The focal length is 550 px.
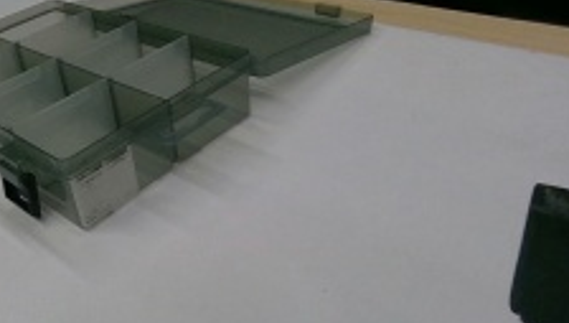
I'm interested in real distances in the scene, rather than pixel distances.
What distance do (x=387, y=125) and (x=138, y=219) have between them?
0.144 metres

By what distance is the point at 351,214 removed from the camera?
0.838 feet

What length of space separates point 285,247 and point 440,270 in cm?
6.1

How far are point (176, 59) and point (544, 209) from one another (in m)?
0.274

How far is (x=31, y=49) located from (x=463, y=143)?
258mm

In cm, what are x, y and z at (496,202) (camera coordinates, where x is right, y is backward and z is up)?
(9.0, -25.9, -1.7)

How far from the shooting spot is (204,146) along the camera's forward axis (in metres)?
0.301

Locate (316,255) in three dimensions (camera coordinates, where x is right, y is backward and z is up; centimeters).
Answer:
(1.2, -23.6, -3.9)

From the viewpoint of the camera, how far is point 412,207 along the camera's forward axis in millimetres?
258

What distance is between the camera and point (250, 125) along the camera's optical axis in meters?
0.319

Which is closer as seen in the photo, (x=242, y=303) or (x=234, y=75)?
(x=242, y=303)

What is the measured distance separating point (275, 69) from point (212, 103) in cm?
5.7

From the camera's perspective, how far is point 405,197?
26.5 centimetres

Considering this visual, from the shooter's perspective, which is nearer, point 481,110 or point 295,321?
point 295,321

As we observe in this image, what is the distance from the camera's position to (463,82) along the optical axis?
13.60 inches

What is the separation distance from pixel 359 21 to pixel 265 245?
214mm

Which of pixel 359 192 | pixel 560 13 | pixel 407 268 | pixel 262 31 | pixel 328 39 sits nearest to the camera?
pixel 407 268

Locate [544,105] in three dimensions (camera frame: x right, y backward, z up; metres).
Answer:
(0.135, -0.319, 0.030)

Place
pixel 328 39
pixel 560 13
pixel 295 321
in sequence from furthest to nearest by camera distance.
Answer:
pixel 560 13
pixel 328 39
pixel 295 321

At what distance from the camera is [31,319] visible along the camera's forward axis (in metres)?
0.209

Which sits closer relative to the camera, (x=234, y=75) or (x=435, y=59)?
(x=234, y=75)

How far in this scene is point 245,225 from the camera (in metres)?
0.252

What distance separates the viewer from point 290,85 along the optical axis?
13.97 inches
